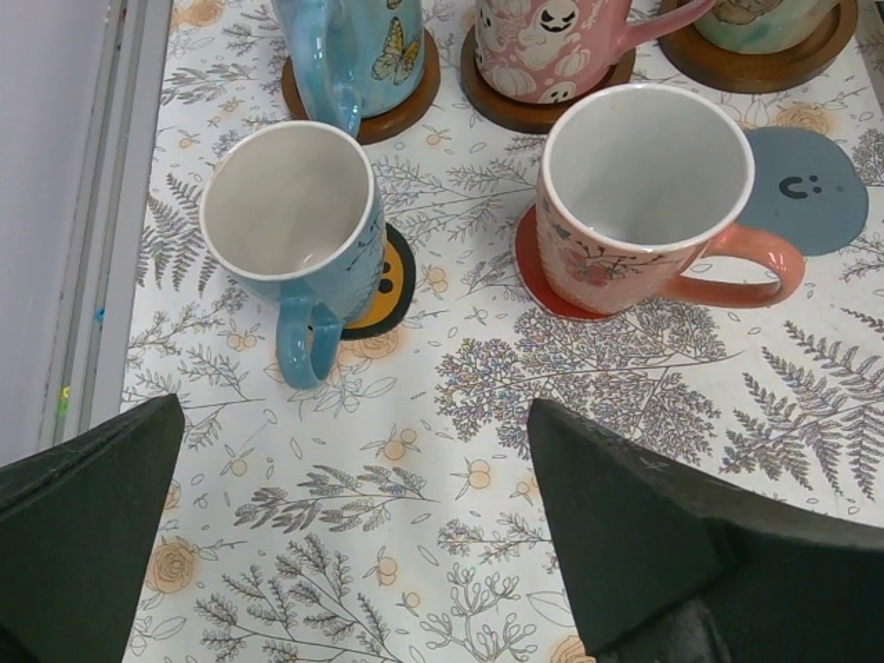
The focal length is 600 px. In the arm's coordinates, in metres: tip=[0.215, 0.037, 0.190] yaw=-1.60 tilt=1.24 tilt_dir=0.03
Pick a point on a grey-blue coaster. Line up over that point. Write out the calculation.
Grey-blue coaster: pixel (811, 199)
Spot straight below the gripper: (417, 492)
Offset right in the picture ≈ 0.228 m
Offset up in the picture ≈ 0.155 m
Picture right, in the arm's axes = (cos(yaw), sin(yaw)) = (cos(-1.60), sin(-1.60)) = (-0.029, -1.000)
Picture up, in the arm's axes = (-sin(yaw), cos(yaw)) = (1.000, -0.029)
Move = offset right * picture right + offset up * picture up = 0.228 * (-0.029, -1.000) + 0.155 * (1.000, -0.029) = (0.148, -0.232) m
New position = tip + move = (0.215, 0.037) + (0.148, -0.232) = (0.363, -0.195) m
Distance to move = sqrt(0.148^2 + (-0.232)^2) = 0.275 m
Lined up before the move (within 0.02 m)? 0.275 >= 0.02, so no
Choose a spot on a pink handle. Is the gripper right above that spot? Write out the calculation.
Pink handle: pixel (754, 245)
Spot straight below the gripper: (417, 492)
Offset right in the picture ≈ 0.151 m
Offset up in the picture ≈ 0.087 m
Picture right, in the arm's axes = (cos(yaw), sin(yaw)) = (cos(-1.60), sin(-1.60)) = (-0.029, -1.000)
Picture up, in the arm's axes = (-sin(yaw), cos(yaw)) = (1.000, -0.029)
Move = offset right * picture right + offset up * picture up = 0.151 * (-0.029, -1.000) + 0.087 * (1.000, -0.029) = (0.083, -0.154) m
New position = tip + move = (0.215, 0.037) + (0.083, -0.154) = (0.298, -0.117) m
Distance to move = sqrt(0.083^2 + (-0.154)^2) = 0.175 m
Lined up (within 0.02 m)? 0.175 >= 0.02, so no
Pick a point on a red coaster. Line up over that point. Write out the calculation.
Red coaster: pixel (531, 279)
Spot straight below the gripper: (417, 492)
Offset right in the picture ≈ 0.071 m
Offset up in the picture ≈ 0.118 m
Picture right, in the arm's axes = (cos(yaw), sin(yaw)) = (cos(-1.60), sin(-1.60)) = (-0.029, -1.000)
Picture up, in the arm's axes = (-sin(yaw), cos(yaw)) = (1.000, -0.029)
Move = offset right * picture right + offset up * picture up = 0.071 * (-0.029, -1.000) + 0.118 * (1.000, -0.029) = (0.116, -0.074) m
New position = tip + move = (0.215, 0.037) + (0.116, -0.074) = (0.331, -0.037) m
Distance to move = sqrt(0.116^2 + (-0.074)^2) = 0.138 m
Lined up before the move (within 0.02 m)? 0.138 >= 0.02, so no
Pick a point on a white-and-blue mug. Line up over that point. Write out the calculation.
White-and-blue mug: pixel (290, 203)
Spot straight below the gripper: (417, 492)
Offset right in the picture ≈ -0.058 m
Offset up in the picture ≈ 0.149 m
Picture right, in the arm's axes = (cos(yaw), sin(yaw)) = (cos(-1.60), sin(-1.60)) = (-0.029, -1.000)
Picture up, in the arm's axes = (-sin(yaw), cos(yaw)) = (1.000, -0.029)
Move = offset right * picture right + offset up * picture up = -0.058 * (-0.029, -1.000) + 0.149 * (1.000, -0.029) = (0.151, 0.054) m
New position = tip + move = (0.215, 0.037) + (0.151, 0.054) = (0.366, 0.091) m
Distance to move = sqrt(0.151^2 + 0.054^2) = 0.160 m
Lined up before the move (within 0.02 m)? 0.160 >= 0.02, so no
